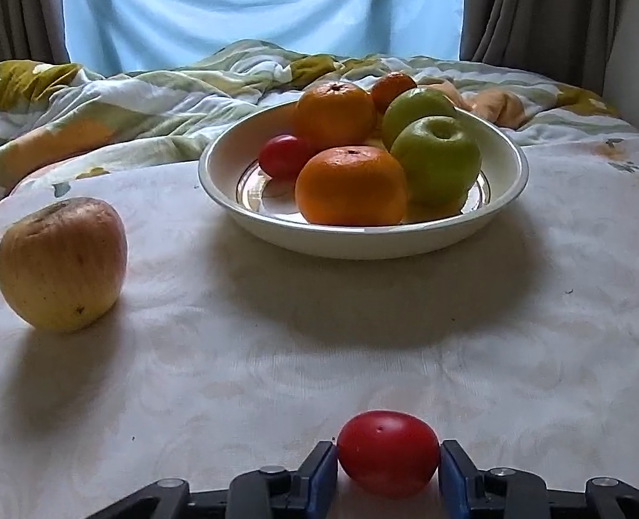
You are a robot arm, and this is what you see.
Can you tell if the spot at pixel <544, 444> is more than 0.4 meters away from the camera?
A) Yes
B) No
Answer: B
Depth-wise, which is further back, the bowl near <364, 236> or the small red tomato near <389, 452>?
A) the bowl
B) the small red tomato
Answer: A
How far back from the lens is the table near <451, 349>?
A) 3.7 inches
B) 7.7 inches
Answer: B
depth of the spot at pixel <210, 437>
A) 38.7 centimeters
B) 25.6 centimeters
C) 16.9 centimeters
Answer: C
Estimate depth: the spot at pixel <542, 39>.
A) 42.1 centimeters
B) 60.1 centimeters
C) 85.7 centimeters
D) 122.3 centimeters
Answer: D
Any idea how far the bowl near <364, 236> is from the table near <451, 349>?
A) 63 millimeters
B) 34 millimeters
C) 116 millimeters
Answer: A
